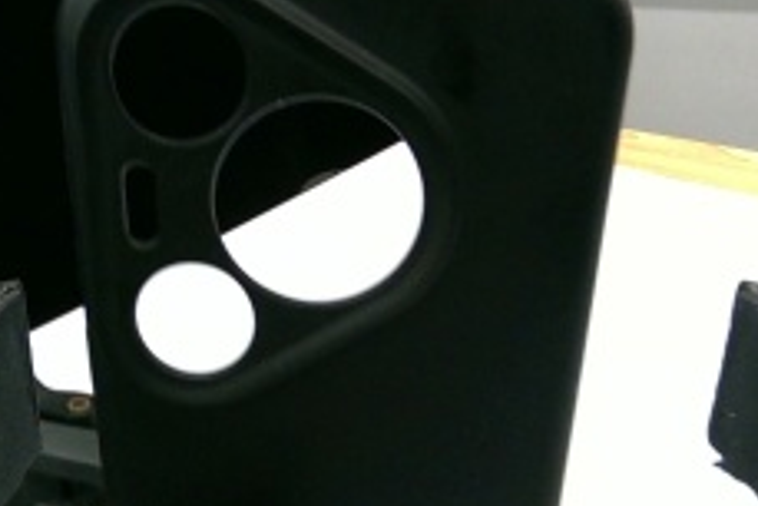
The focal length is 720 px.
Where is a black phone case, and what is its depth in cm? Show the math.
Position in the image: (362, 451)
Edge pixels: (88, 297), (588, 302)
Size in the image = sqrt((588 - 88)**2 + (302 - 297)**2) = 500 px
True size ~ 6.4 cm
Distance from the camera = focal length * true size / size in the image = 720 * 6.4 / 500 = 9.2 cm
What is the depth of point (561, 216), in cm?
8.6
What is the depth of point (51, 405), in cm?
15.5
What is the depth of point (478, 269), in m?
0.088
